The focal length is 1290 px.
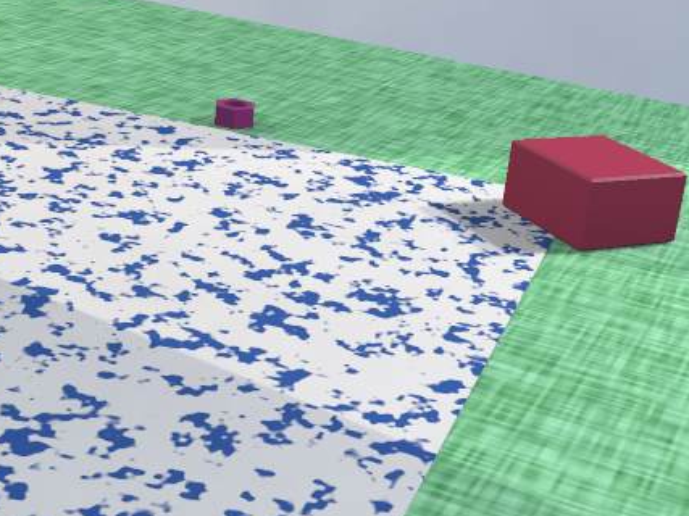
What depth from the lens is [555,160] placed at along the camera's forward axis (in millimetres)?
444

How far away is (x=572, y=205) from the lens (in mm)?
437

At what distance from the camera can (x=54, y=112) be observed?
0.526 metres

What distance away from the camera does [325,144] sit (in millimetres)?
525

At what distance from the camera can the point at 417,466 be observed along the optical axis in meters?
0.294

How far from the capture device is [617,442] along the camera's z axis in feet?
1.036

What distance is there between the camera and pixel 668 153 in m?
0.567

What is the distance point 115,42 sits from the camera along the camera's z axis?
65.6cm
